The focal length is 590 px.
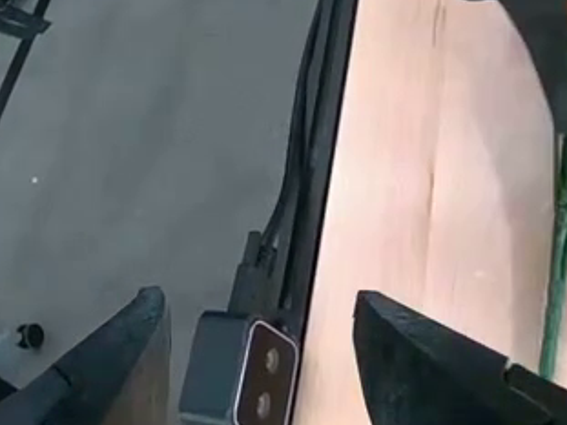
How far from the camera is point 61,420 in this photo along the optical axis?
59 mm

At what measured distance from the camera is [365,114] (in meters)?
0.319

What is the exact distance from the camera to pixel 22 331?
138.3 cm

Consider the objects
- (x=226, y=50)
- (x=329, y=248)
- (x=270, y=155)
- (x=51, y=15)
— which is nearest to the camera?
(x=329, y=248)

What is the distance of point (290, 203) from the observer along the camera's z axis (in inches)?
11.85

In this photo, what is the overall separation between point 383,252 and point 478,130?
0.245ft

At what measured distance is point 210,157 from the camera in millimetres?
1458

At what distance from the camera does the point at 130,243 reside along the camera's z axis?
4.691ft

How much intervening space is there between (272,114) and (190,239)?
1.207 ft

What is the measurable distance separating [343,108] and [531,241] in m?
0.119

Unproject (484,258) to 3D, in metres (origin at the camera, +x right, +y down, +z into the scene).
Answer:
(0.085, 0.020, 0.263)

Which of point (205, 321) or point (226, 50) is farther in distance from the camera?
point (226, 50)

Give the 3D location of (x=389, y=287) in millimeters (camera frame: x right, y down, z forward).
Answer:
(46, 34, 272)

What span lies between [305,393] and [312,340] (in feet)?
0.078

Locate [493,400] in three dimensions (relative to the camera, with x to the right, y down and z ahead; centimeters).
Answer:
(2.3, 2.1, 6.8)

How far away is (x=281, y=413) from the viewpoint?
246mm

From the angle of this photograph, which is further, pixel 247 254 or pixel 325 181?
pixel 325 181

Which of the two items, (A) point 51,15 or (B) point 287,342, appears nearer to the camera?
(B) point 287,342

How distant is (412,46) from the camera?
0.329 m

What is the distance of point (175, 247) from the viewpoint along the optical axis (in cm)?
137.4

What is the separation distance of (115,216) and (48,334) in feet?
1.112

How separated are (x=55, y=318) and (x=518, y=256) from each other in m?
1.352

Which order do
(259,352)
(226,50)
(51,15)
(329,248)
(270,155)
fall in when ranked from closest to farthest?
1. (259,352)
2. (329,248)
3. (270,155)
4. (226,50)
5. (51,15)
